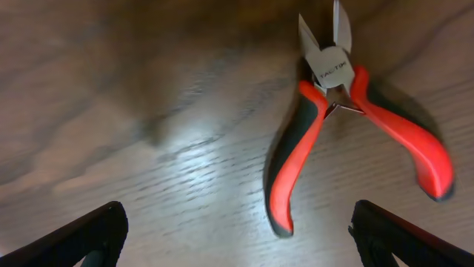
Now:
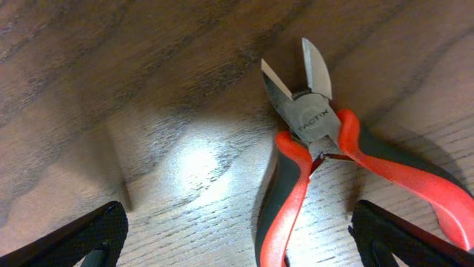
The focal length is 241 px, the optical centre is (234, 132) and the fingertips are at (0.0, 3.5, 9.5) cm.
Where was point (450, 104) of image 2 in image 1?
[438, 74]
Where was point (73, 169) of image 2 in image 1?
[118, 101]
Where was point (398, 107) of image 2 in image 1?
[398, 72]
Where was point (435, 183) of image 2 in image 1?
[421, 135]
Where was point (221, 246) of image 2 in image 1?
[235, 187]
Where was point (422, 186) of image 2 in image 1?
[412, 138]
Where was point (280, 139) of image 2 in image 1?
[303, 85]
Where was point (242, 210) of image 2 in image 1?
[257, 153]
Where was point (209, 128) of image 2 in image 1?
[243, 73]
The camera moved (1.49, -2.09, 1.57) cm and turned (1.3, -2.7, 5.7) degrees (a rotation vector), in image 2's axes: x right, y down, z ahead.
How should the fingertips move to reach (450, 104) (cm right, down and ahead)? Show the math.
Match in image 1: (438, 74)
Lens distortion: small
With the camera's turn undone = (438, 74) rotated by (-1.3, 2.7, -5.7) degrees = (450, 56)
Shift in y = 56 − 104 = -48 px
Pixels from centre = 56 − 132 = -76 px
Depth = (focal length × move down − pixels from centre × move ahead) ÷ shift = (241 × (-2.09) − (-76) × 1.57) ÷ (-48) = (-503.69 − (-119.32)) ÷ (-48) = -384.37 ÷ (-48) = 8.0 cm
Right of the camera = (x − centre x) × depth ÷ focal length = (450 − 234) × 8.0 ÷ 241 = 7.2 cm
Down from the camera = (y − centre y) × depth ÷ focal length = (104 − 132) × 8.0 ÷ 241 = -0.9 cm
Offset = (right, down, depth) − fingertips = (7.2, -0.9, 8.0) − (0.0, 3.5, 9.5) = (7.2, -4.4, -1.5) cm
If I closed now, would that point be between the fingertips? no
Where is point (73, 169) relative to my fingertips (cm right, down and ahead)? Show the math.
Match in image 1: (118, 101)
Lens distortion: small
With the camera's turn undone = (118, 101) rotated by (-1.3, 2.7, -5.7) degrees = (130, 118)
Shift in x = 130 − 73 = 57 px
Pixels from centre = 130 − 234 = -104 px
Depth = (focal length × move right − pixels from centre × move ahead) ÷ shift = (241 × 1.49 − (-104) × 1.57) ÷ 57 = (359.09 − (-163.28)) ÷ 57 = 522.37 ÷ 57 = 9.2 cm
Right of the camera = (x − centre x) × depth ÷ focal length = (73 − 234) × 9.2 ÷ 241 = -6.1 cm
Down from the camera = (y − centre y) × depth ÷ focal length = (169 − 132) × 9.2 ÷ 241 = 1.4 cm
Offset = (right, down, depth) − fingertips = (-6.1, 1.4, 9.2) − (0.0, 3.5, 9.5) = (-6.1, -2.1, -0.3) cm
If I closed now, would that point be between the fingertips? no
